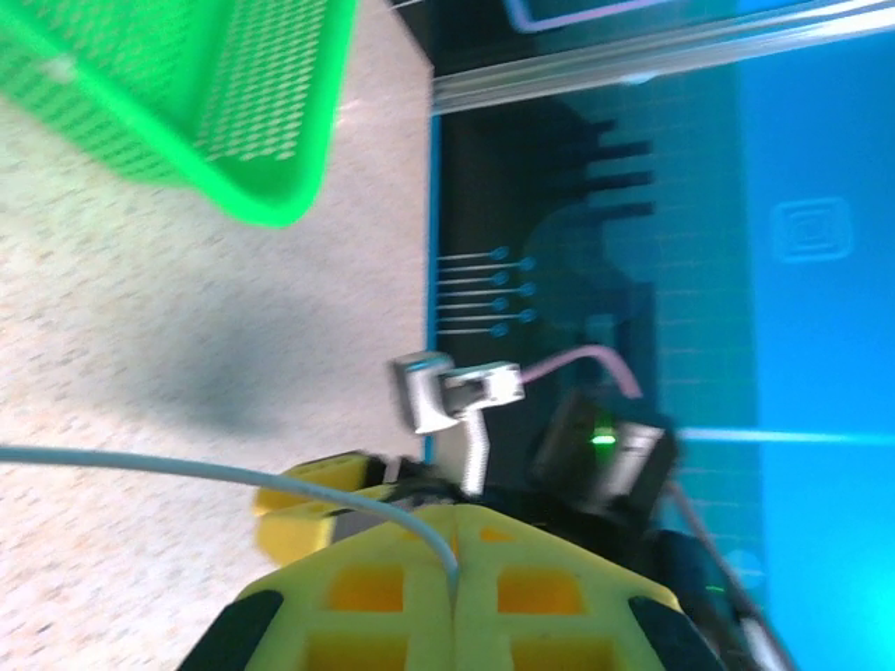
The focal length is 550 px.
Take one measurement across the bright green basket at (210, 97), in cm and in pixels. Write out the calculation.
Physical span ≈ 15.7 cm
Edge pixels: (31, 113), (334, 113)
Apparent span = 334 - 31 = 303 px
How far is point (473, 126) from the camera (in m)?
0.823
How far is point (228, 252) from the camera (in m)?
0.392
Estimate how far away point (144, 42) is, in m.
0.326
